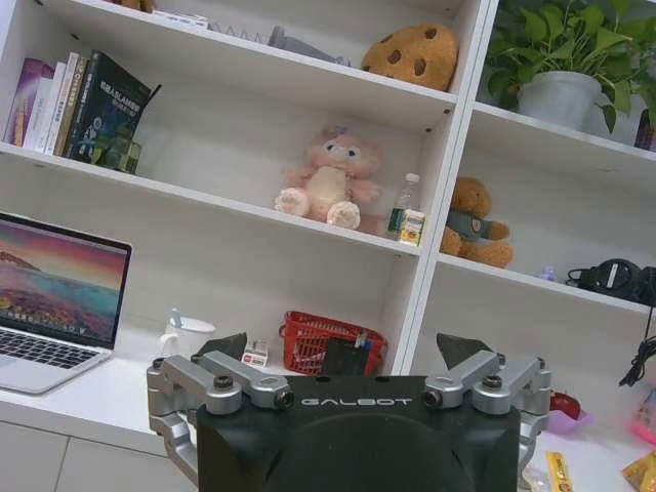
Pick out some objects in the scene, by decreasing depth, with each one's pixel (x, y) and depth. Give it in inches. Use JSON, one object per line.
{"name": "brown teddy bear", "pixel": [467, 234], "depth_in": 40.3}
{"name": "plastic water bottle", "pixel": [407, 198], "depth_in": 38.5}
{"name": "pink plush toy", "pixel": [333, 186], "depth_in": 38.3}
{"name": "book", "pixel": [112, 101], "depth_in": 38.1}
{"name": "round brown cookie pillow", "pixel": [425, 54], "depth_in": 37.7}
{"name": "black headset", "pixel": [619, 278], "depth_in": 36.9}
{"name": "small white box", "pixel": [255, 353], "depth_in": 36.5}
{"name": "red plastic basket", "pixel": [306, 336], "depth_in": 35.9}
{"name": "potted green plant", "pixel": [551, 62], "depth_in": 35.8}
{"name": "book", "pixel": [33, 69], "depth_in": 35.2}
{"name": "book", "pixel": [37, 115], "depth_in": 35.2}
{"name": "book", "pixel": [80, 70], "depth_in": 35.1}
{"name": "book", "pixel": [71, 66], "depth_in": 35.1}
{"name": "book", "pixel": [43, 125], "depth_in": 34.9}
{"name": "silver laptop", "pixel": [62, 290], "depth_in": 28.1}
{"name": "white mug", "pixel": [183, 336], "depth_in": 27.7}

